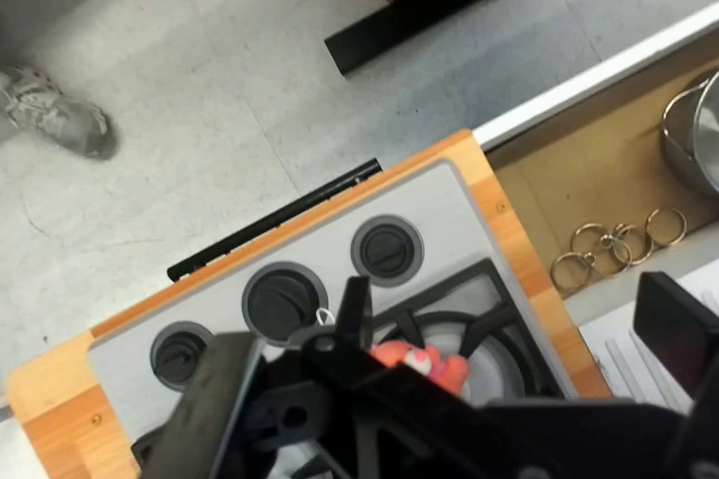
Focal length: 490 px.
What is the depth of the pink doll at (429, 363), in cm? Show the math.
Actual size ~ 5.6 cm
Endpoints: (381, 344), (466, 378)
Size in the image = sqrt((466 - 381)**2 + (378 - 344)**2) = 92 px
Distance = focal length * actual size / size in the image = 490 * 5.6 / 92 = 29.8 cm
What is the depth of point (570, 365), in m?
0.340
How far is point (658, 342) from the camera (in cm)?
13.8
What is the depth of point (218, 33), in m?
0.942
